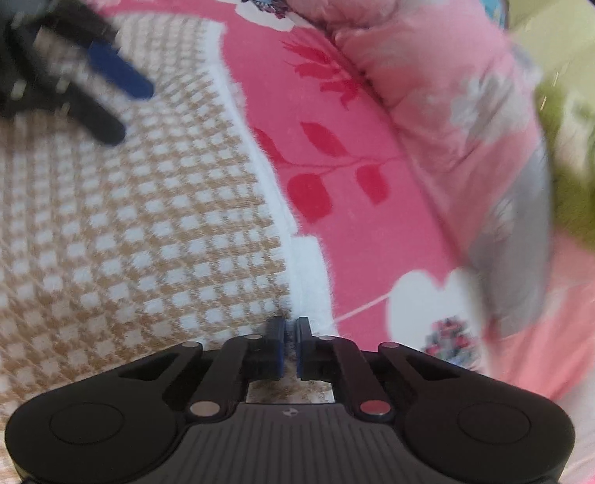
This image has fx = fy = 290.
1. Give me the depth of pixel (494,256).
28.0 cm.
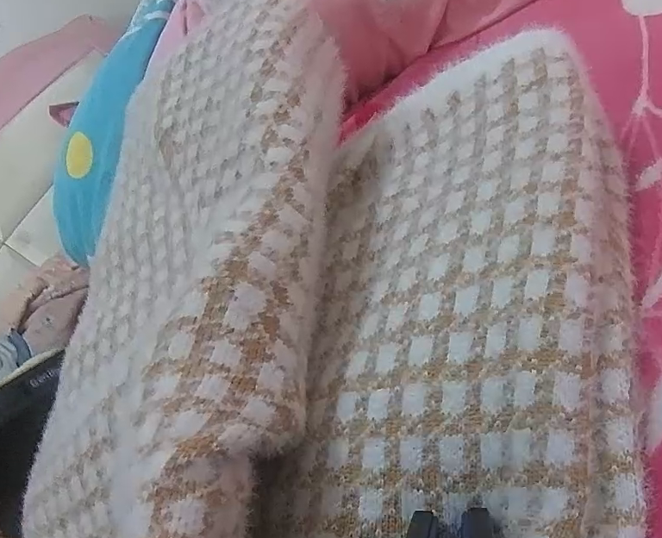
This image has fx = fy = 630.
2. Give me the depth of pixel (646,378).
15.1 cm.
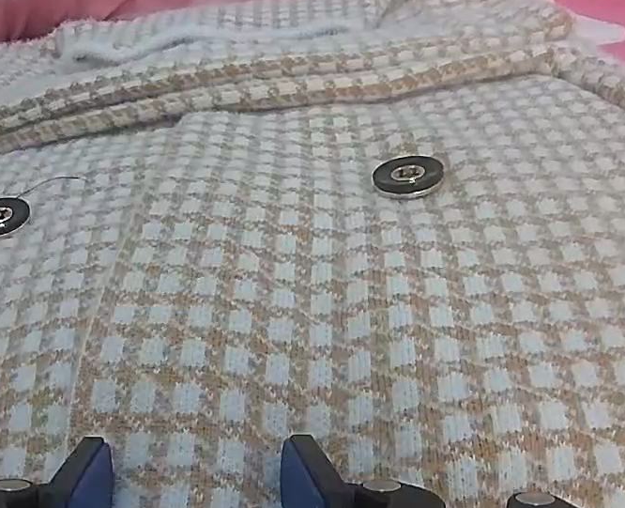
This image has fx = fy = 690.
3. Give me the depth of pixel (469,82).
35.1 cm.
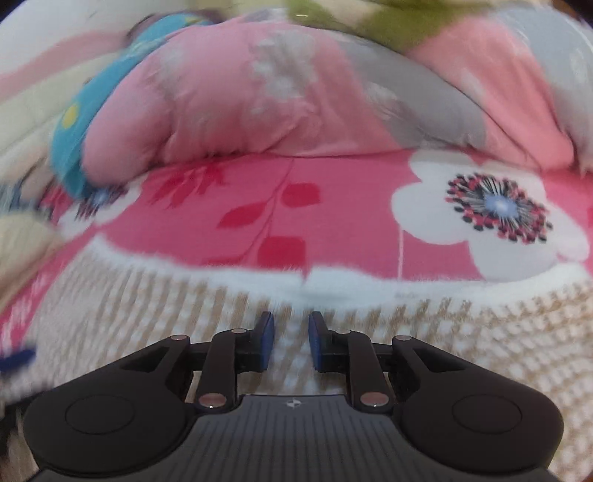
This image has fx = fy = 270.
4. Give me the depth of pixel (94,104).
36.6 cm.
